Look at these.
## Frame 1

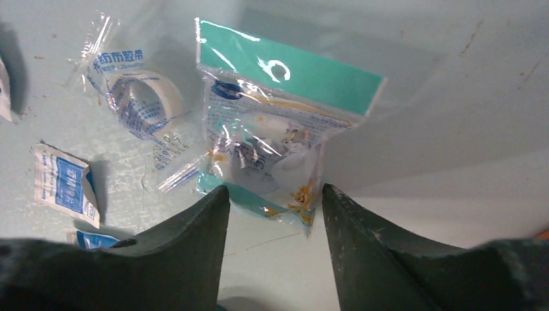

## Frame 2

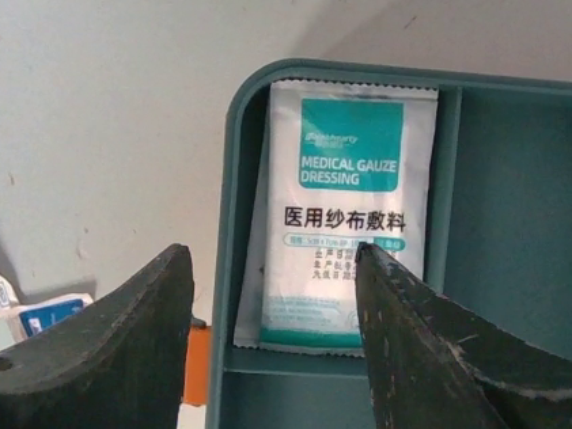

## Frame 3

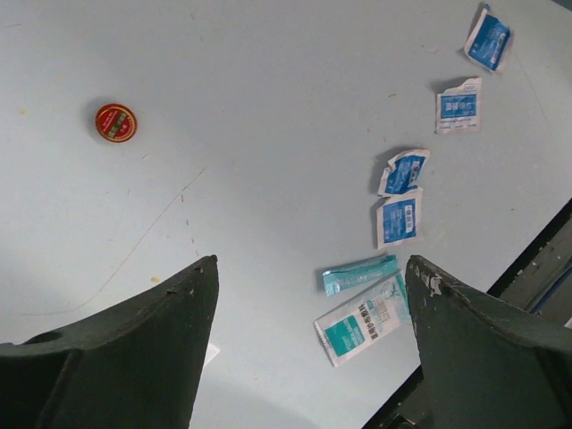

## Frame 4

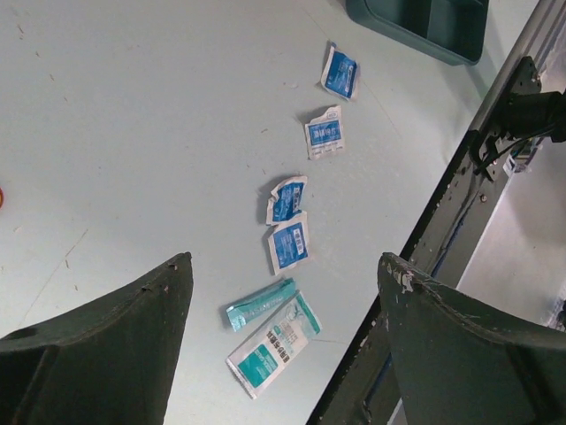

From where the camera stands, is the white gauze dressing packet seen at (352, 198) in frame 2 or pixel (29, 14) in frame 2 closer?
The nearer one is the white gauze dressing packet seen at (352, 198) in frame 2.
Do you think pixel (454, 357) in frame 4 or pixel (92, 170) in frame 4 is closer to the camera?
Pixel (454, 357) in frame 4 is in front.
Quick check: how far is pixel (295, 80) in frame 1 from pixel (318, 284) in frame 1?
They're about 5.4 inches apart.
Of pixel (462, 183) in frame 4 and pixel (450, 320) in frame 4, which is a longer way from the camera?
That's pixel (462, 183) in frame 4.
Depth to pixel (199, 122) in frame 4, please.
12.4 inches, roughly.
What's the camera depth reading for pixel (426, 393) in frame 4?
Pixel (426, 393) in frame 4 sits about 3.8 inches away.
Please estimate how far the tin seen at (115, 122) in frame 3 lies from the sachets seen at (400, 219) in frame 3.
Estimated: 9.8 inches.
